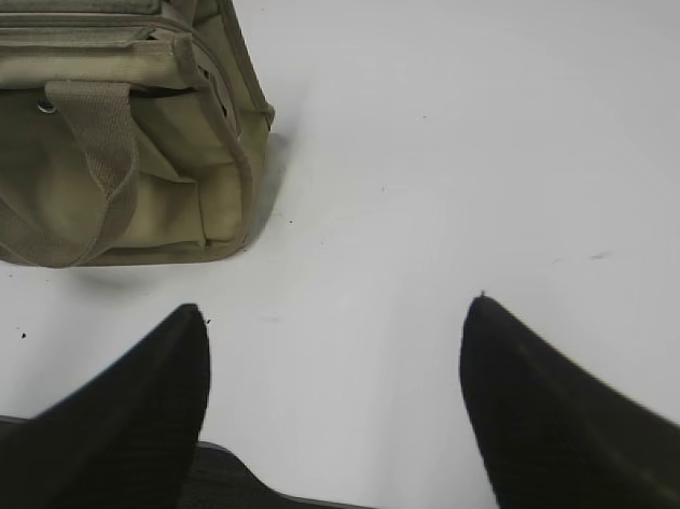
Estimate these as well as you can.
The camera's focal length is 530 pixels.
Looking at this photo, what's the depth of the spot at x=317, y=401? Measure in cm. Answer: 35.3 cm
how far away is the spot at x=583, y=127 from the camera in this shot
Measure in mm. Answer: 458 mm
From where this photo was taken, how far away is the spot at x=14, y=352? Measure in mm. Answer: 406 mm
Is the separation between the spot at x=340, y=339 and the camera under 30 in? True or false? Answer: true
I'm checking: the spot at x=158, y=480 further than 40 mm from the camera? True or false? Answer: true
